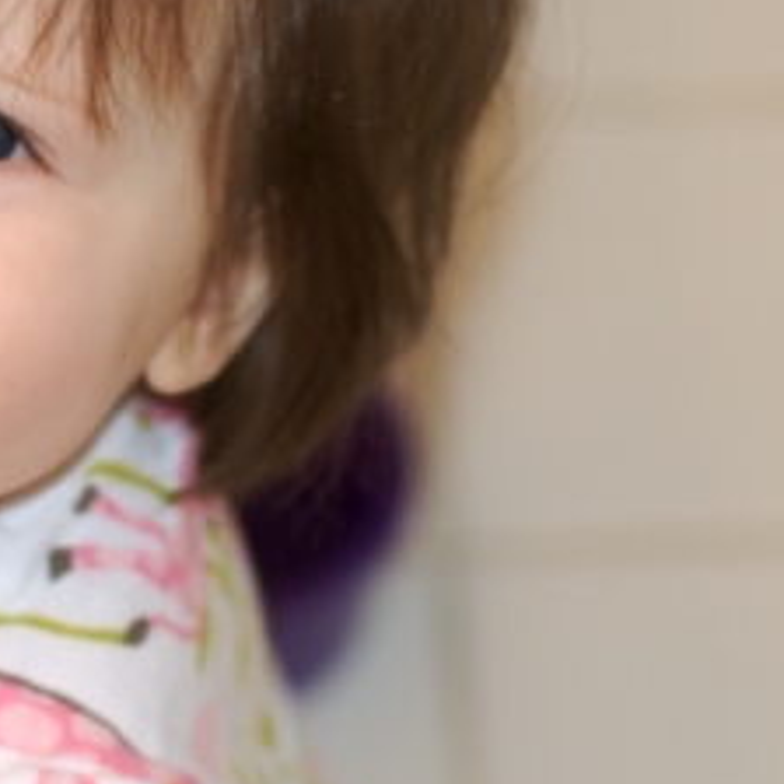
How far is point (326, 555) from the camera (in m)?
1.156
